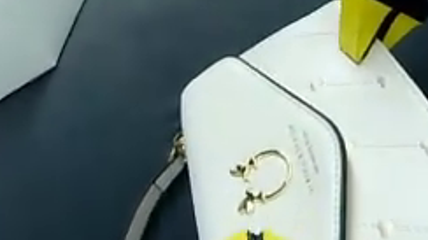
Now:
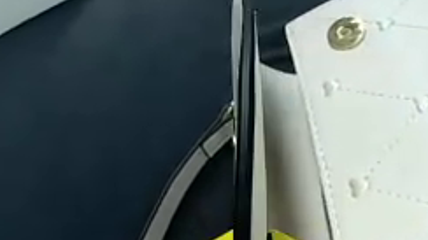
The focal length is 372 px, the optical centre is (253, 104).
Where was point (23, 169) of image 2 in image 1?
[14, 227]
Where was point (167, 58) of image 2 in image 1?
[118, 123]
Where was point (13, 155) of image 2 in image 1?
[3, 217]
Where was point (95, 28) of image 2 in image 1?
[59, 102]
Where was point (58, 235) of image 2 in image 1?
out of view
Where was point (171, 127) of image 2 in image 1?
[126, 178]
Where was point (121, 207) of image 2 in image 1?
out of view
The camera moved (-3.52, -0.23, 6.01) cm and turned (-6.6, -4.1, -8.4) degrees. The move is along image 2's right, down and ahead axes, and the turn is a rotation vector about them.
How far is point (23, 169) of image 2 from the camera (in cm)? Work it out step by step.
In image 1: (14, 227)
Lens distortion: too large to triangulate
Estimated depth: about 27.7 cm
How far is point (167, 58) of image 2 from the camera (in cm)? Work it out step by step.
In image 1: (118, 123)
Lens distortion: too large to triangulate
Estimated depth: about 29.2 cm
